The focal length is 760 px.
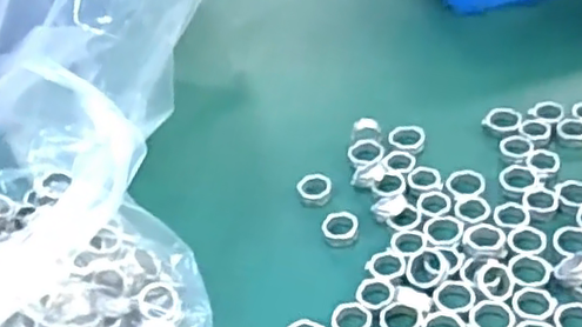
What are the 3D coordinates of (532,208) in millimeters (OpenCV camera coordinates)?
(138, 26, 427)

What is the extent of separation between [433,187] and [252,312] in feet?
0.43

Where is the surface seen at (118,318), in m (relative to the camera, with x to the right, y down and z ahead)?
(-0.088, 0.079, 0.393)

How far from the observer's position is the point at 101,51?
1.374ft

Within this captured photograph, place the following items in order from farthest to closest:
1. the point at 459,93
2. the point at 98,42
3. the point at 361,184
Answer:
the point at 459,93 → the point at 361,184 → the point at 98,42

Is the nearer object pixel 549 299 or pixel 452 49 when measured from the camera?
pixel 549 299

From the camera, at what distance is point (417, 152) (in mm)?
481

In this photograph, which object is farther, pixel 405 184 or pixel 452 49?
pixel 452 49

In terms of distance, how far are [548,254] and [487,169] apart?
0.245 ft

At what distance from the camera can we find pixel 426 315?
379 millimetres

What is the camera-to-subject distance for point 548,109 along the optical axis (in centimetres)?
48.8

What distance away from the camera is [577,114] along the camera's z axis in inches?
18.98

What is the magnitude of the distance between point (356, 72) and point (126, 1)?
0.21m

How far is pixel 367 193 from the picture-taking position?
1.511 ft

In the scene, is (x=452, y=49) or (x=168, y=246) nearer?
(x=168, y=246)

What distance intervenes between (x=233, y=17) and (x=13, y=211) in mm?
284

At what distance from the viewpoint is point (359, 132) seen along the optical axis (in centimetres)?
48.7

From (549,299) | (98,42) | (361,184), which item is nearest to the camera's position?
(549,299)

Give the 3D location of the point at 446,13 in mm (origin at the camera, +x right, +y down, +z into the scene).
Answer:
(127, -123, 616)

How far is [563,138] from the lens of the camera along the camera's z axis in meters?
0.47

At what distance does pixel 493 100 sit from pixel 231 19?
0.23 metres

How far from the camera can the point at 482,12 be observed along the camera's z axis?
61.1 centimetres

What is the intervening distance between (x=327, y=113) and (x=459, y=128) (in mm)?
93
